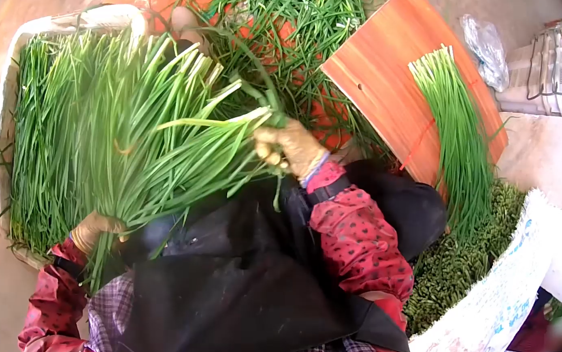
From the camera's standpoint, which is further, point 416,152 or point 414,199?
point 416,152

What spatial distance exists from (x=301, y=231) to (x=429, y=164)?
1.139ft

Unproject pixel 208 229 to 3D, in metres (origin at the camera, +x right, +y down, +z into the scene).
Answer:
(-0.115, 0.086, 0.380)

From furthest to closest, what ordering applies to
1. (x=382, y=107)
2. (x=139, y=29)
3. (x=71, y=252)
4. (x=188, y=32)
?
1. (x=188, y=32)
2. (x=382, y=107)
3. (x=139, y=29)
4. (x=71, y=252)

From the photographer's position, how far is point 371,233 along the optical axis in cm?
34.5

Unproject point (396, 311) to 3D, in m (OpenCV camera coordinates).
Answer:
(0.158, 0.173, 0.266)

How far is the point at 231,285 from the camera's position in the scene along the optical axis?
223 mm

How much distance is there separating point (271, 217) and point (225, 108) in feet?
1.26

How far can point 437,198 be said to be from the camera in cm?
38.2

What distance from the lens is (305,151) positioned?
0.36 metres

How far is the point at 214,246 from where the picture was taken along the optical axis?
0.36 metres

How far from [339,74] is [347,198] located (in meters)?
0.26

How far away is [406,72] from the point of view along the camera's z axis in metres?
0.47

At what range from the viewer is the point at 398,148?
0.50 metres

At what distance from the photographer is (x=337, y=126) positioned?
0.76 metres

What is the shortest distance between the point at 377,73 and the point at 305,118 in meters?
0.30

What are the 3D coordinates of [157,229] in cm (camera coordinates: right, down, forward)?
(-21.4, 9.3, 38.8)

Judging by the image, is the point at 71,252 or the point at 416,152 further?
the point at 416,152

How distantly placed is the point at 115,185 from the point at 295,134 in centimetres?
29.1

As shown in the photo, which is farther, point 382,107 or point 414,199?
point 382,107

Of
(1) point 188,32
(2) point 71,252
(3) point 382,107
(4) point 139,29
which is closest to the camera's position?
(2) point 71,252

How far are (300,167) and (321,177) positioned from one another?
0.04 meters

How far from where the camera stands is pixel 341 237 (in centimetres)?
34.0
